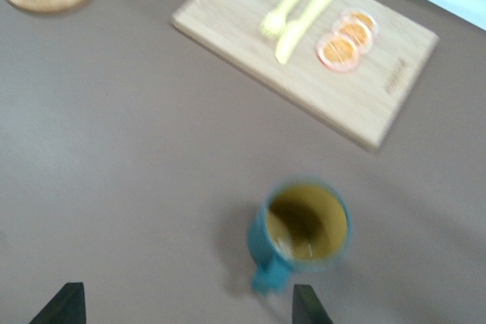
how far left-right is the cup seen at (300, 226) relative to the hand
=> 4.4 inches to the right.
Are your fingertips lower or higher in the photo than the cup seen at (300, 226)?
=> Lower.
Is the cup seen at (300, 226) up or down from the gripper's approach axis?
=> Down.
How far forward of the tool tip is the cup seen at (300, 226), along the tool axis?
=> 9.3 inches.
